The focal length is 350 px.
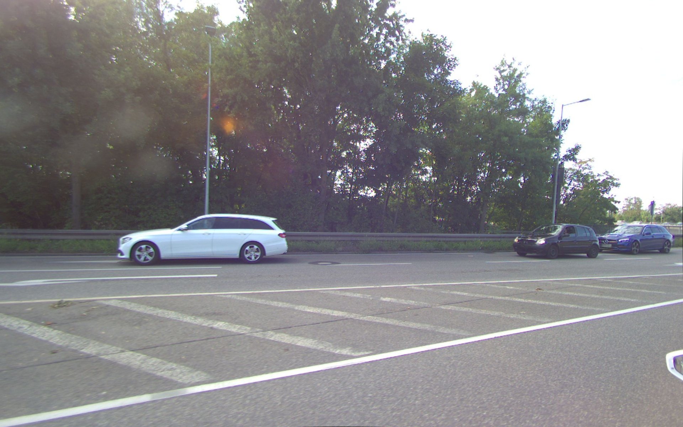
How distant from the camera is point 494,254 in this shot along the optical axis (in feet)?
45.8

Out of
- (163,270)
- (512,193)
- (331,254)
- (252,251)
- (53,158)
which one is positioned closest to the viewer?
(163,270)

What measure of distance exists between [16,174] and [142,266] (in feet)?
43.3

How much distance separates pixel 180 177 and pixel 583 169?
2671 cm

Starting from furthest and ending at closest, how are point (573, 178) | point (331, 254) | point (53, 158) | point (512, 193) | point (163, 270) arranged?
point (573, 178), point (512, 193), point (53, 158), point (331, 254), point (163, 270)

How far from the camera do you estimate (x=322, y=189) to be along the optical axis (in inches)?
728

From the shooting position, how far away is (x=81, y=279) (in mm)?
7107

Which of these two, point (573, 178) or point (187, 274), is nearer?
point (187, 274)

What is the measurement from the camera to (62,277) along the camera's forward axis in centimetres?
735

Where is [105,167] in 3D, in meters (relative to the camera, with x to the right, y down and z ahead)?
(-11.21, -2.21, 16.45)

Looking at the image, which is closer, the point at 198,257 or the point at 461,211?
the point at 198,257

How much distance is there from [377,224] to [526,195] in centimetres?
1306

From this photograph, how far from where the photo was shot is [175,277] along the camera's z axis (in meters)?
7.61

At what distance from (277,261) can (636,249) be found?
1814 centimetres

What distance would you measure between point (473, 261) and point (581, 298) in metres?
5.07

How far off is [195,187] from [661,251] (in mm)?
22623

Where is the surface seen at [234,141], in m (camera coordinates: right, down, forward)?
(-5.99, -3.93, 19.23)

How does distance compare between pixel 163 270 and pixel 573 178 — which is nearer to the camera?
pixel 163 270

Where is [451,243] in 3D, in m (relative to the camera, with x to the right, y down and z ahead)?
(5.05, 1.22, 16.39)

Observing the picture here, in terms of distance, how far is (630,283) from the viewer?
8203 mm

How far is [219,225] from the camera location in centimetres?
1085

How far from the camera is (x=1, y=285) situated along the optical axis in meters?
6.52

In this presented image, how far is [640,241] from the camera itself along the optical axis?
1771 centimetres
